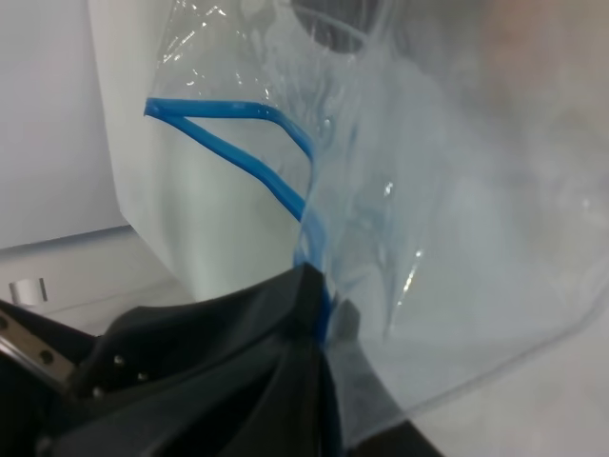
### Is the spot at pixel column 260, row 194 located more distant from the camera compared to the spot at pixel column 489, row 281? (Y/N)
Y

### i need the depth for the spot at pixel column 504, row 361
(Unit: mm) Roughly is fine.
approximately 255 millimetres

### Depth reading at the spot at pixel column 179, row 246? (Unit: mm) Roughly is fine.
approximately 642 millimetres

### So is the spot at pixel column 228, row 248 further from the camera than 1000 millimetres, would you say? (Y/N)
N

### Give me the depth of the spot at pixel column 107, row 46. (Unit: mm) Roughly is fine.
approximately 727 millimetres

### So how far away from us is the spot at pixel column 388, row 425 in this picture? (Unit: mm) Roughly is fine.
approximately 84 millimetres

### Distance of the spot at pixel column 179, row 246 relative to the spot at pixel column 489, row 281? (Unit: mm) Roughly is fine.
approximately 448 millimetres

